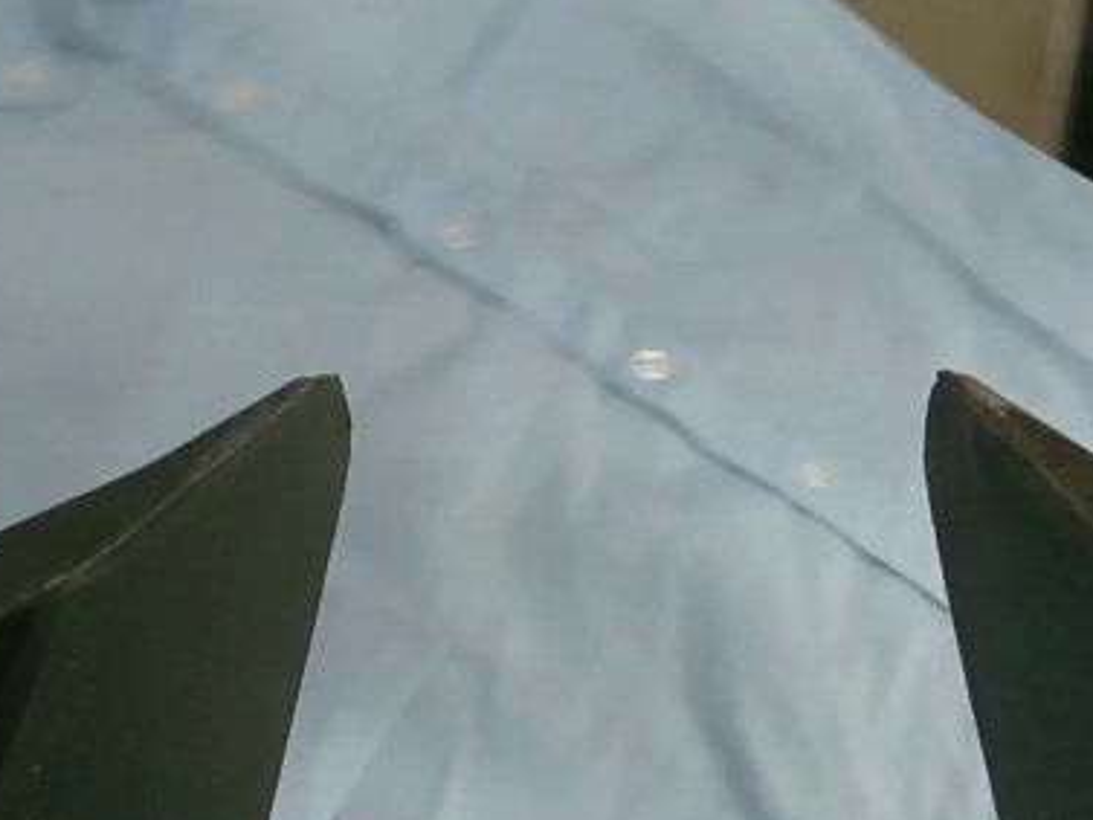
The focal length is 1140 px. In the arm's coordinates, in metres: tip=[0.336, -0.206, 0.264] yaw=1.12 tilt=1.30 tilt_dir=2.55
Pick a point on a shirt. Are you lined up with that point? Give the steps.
Shirt: at (279, 30)
Where the gripper would land, going straight down: (303, 589)
Offset right in the picture ≈ -0.030 m
Offset up in the picture ≈ 0.191 m
Picture right, in the arm's axes = (cos(yaw), sin(yaw)) = (cos(1.12), sin(1.12)) = (0.436, 0.900)
Picture up, in the arm's axes = (-sin(yaw), cos(yaw)) = (-0.900, 0.436)
Move = offset right × picture right + offset up × picture up = -0.030 × (0.436, 0.900) + 0.191 × (-0.900, 0.436) = (-0.185, 0.056) m
Target = tip + move = (0.336, -0.206) + (-0.185, 0.056) = (0.151, -0.150) m
Length of the move = √((-0.185)² + 0.056²) = 0.193 m
Lined up (within 0.02 m)? 0.193 ≥ 0.02, so no
